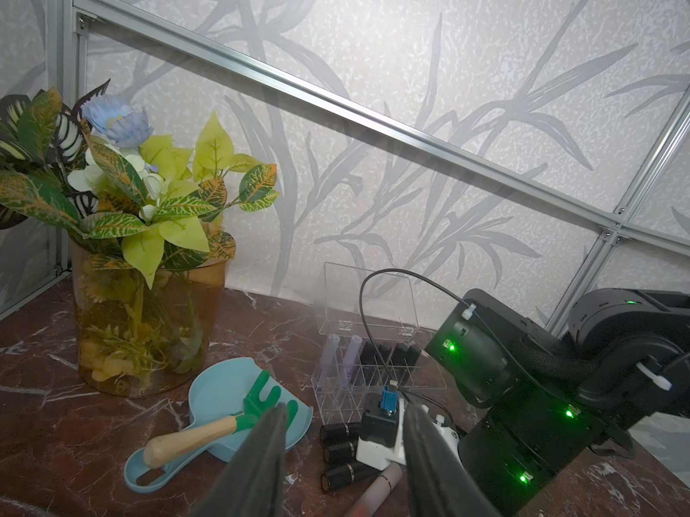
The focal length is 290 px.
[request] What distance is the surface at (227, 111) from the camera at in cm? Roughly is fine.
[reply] about 53 centimeters
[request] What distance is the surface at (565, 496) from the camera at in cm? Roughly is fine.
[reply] about 42 centimeters
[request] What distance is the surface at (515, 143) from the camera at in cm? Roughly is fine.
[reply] about 66 centimeters
